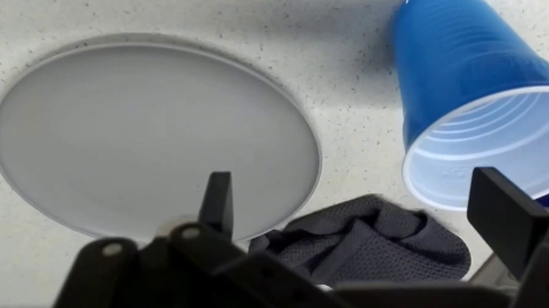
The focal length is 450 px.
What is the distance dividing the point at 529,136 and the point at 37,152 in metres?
0.354

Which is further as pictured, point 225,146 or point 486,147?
point 225,146

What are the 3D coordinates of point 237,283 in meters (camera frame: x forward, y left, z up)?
(0.090, 0.007, -0.026)

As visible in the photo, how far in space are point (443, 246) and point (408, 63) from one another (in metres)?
0.287

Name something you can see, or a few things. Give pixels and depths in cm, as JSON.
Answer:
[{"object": "crumpled dark cloth", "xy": [379, 246], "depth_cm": 44.0}]

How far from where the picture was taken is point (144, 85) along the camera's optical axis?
0.317 m

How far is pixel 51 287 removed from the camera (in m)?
0.569

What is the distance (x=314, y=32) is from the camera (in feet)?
0.947

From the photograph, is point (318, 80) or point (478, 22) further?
point (318, 80)

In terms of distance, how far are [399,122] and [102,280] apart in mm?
295

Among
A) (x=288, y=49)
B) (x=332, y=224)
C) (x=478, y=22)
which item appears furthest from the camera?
(x=332, y=224)

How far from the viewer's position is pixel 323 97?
0.332 metres

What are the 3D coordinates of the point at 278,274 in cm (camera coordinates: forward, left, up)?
(9.3, -0.1, -2.5)

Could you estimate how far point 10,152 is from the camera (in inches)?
14.25

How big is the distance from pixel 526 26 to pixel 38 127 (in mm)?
357

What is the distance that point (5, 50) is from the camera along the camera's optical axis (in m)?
0.298

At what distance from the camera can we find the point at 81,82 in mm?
313

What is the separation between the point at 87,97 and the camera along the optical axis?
0.324 meters
